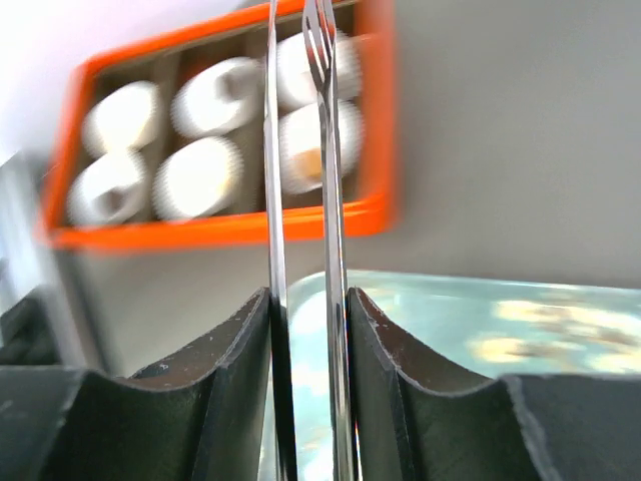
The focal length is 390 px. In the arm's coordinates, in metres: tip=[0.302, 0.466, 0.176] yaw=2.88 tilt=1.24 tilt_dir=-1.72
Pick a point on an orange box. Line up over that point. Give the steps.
Orange box: pixel (368, 212)
Spot straight below the gripper: (380, 340)
Gap right in the image ≈ 0.003 m
Gap up in the image ≈ 0.083 m
Image right, in the arm's axes = (cos(yaw), sin(yaw)) = (cos(2.88), sin(2.88)) = (-0.966, 0.259)
Image up, in the arm's axes = (-sin(yaw), cos(yaw)) = (-0.259, -0.966)
Move = gap right × image right + gap up × image up = 0.003 × (-0.966, 0.259) + 0.083 × (-0.259, -0.966) = (-0.024, -0.079) m
New position = tip + move = (0.302, 0.466) + (-0.024, -0.079) = (0.278, 0.387) m
Length of the move = √((-0.024)² + (-0.079)²) = 0.083 m
Already lined up (within 0.02 m)? 0.083 ≥ 0.02, so no
